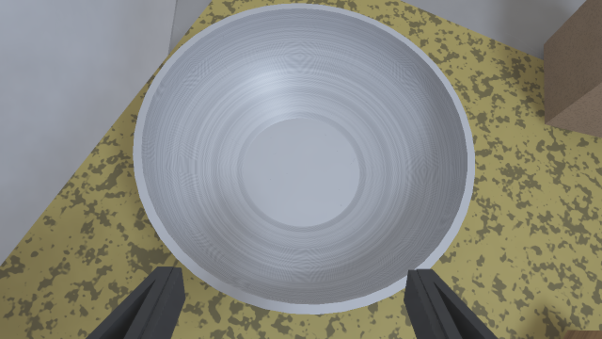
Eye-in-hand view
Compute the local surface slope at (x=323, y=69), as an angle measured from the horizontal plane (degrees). 40
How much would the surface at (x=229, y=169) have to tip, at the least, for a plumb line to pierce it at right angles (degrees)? 26
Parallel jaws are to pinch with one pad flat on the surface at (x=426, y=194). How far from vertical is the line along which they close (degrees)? 49
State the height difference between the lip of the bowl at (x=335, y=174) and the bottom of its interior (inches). 2.1
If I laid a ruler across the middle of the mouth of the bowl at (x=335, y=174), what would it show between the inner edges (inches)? 7.1
